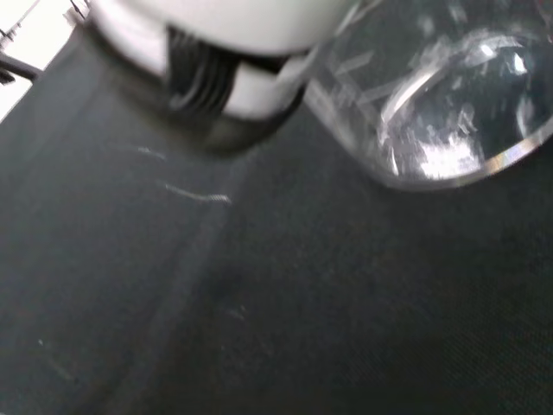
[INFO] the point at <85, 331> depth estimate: 20.4 centimeters
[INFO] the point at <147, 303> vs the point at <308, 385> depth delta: 6.3 centimeters
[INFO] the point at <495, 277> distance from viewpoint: 11.3 centimeters
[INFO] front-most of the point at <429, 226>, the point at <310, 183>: The point at <429, 226>
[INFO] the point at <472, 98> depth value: 14.6 centimeters
